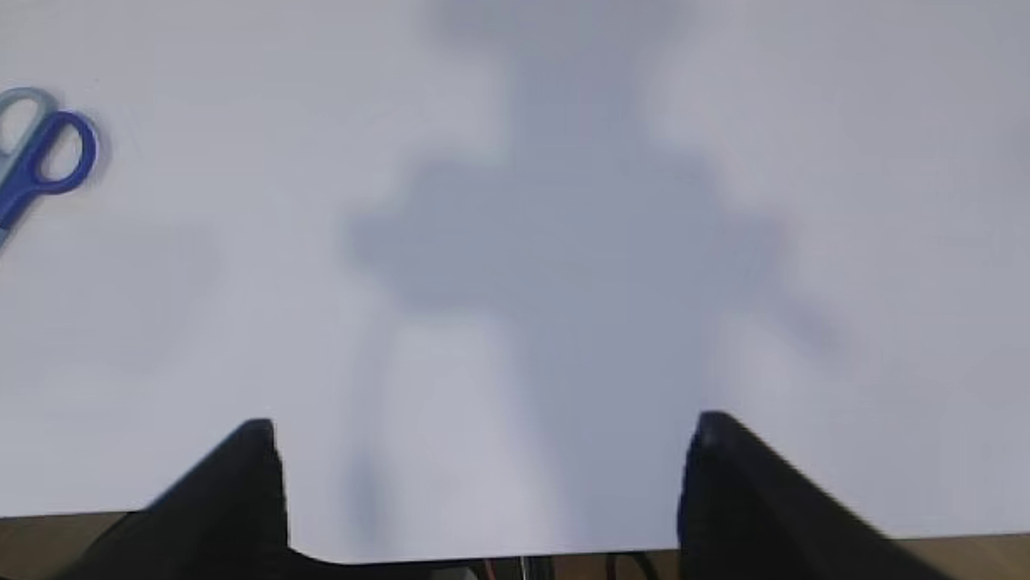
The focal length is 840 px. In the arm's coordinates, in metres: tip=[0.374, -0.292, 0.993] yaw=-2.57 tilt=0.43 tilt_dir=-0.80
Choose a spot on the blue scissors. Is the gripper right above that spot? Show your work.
Blue scissors: at (12, 180)
Going straight down, the gripper lands at: (516, 326)
Offset right in the image ≈ -0.204 m
Offset up in the image ≈ 0.059 m
Image right, in the arm's axes = (cos(yaw), sin(yaw)) = (cos(-2.57), sin(-2.57)) = (-0.841, -0.541)
Image up, in the arm's axes = (-sin(yaw), cos(yaw)) = (0.541, -0.841)
Move = offset right * image right + offset up * image up = -0.204 * (-0.841, -0.541) + 0.059 * (0.541, -0.841) = (0.203, 0.061) m
New position = tip + move = (0.374, -0.292) + (0.203, 0.061) = (0.577, -0.231) m
Length of the move = sqrt(0.203^2 + 0.061^2) = 0.212 m
Lined up (within 0.02 m)? 0.212 >= 0.02, so no
